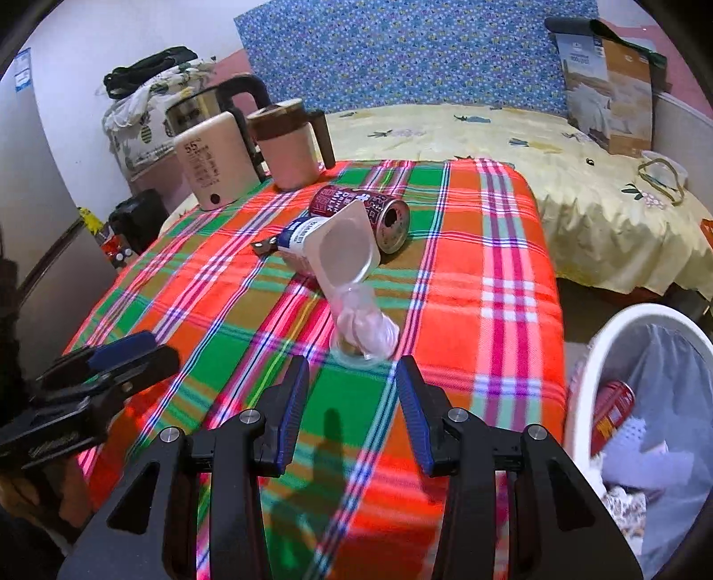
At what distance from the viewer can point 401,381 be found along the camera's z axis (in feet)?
0.362

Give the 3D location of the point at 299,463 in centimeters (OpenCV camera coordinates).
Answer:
(-2.7, 9.3, 13.1)

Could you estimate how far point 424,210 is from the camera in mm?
277

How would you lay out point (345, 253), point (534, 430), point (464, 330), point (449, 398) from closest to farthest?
point (534, 430) < point (449, 398) < point (464, 330) < point (345, 253)

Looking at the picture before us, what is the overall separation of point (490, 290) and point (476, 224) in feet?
0.298

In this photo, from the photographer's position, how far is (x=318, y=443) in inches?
5.45

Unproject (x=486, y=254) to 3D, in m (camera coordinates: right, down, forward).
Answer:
(0.118, -0.036, 0.211)

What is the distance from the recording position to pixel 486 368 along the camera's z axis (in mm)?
145

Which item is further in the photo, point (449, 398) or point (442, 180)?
point (442, 180)

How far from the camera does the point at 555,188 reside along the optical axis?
0.398m

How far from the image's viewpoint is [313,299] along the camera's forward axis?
0.718 feet

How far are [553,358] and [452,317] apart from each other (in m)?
0.077

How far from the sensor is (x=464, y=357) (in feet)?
0.507

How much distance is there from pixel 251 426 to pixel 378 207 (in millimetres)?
184

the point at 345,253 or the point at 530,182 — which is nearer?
the point at 345,253

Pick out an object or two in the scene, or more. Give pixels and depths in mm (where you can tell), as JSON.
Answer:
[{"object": "white bin", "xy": [593, 370]}, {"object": "clear cup", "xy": [363, 335]}, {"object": "can", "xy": [370, 214], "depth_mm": 211}, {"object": "carton", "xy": [330, 248], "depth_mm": 190}]

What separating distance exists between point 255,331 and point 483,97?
4.696 feet

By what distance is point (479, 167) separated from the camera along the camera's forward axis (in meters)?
0.339
